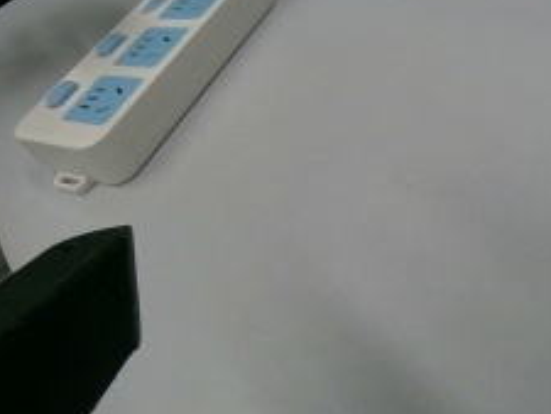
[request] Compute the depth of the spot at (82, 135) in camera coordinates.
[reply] 0.263 m
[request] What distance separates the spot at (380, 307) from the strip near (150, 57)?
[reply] 0.188 m
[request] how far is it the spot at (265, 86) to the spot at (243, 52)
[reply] 0.042 m
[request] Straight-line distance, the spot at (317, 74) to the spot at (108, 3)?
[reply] 0.247 m
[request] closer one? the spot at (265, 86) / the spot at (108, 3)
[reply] the spot at (265, 86)
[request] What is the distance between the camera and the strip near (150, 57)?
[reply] 0.289 m
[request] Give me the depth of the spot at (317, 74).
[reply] 0.275 m
